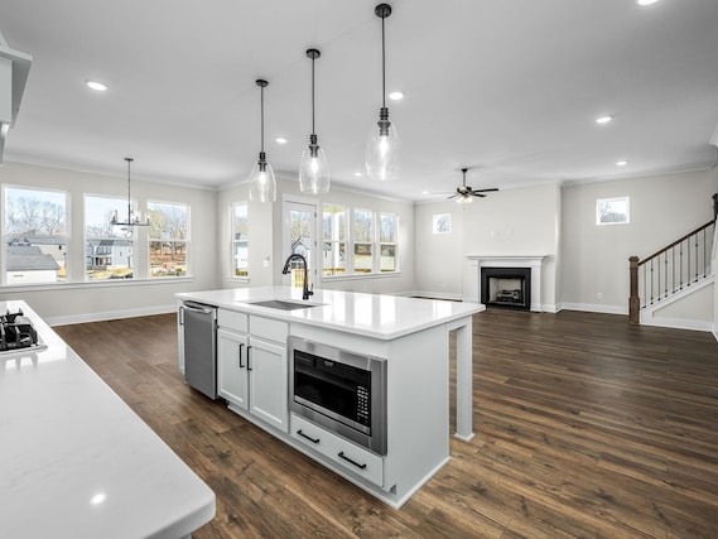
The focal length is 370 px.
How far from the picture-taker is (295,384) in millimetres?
2221

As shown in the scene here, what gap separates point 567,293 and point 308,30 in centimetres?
728

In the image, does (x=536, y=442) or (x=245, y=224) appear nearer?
(x=536, y=442)

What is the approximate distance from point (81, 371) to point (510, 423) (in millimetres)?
2548

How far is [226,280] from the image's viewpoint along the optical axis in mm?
7827

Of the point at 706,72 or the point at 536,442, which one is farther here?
the point at 706,72

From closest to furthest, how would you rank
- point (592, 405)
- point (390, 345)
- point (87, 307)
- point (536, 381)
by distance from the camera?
point (390, 345) → point (592, 405) → point (536, 381) → point (87, 307)

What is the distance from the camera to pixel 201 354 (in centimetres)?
309

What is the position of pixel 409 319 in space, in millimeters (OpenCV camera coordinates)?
(274, 273, 1970)

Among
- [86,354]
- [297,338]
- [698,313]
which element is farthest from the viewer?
[698,313]

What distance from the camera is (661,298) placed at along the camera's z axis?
6045 millimetres

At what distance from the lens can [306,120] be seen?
422 centimetres

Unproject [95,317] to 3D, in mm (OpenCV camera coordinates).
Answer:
(-4613, 839, 6581)

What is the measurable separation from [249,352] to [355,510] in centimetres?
124

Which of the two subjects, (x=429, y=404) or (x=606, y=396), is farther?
(x=606, y=396)

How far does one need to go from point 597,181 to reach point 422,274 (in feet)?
15.4

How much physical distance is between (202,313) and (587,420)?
10.1 ft

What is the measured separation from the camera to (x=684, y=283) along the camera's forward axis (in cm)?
617

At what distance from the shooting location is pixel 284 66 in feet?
9.91

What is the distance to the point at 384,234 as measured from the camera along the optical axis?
9.39 metres

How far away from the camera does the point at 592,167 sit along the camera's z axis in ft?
20.5

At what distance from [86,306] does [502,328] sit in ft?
23.2

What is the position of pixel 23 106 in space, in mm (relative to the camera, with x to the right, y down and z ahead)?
(-3472, -1686, 3917)
